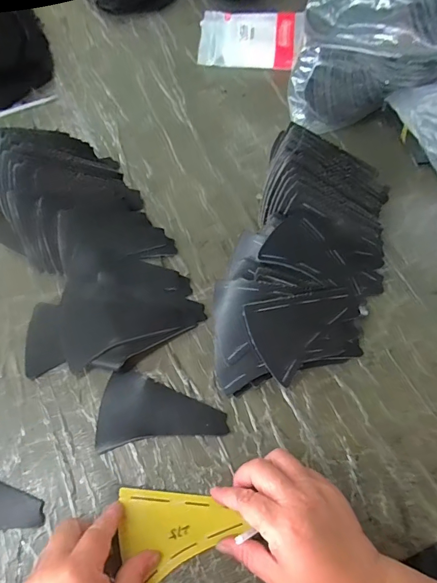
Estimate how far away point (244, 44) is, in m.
0.602
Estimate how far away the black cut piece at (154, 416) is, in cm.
39.6
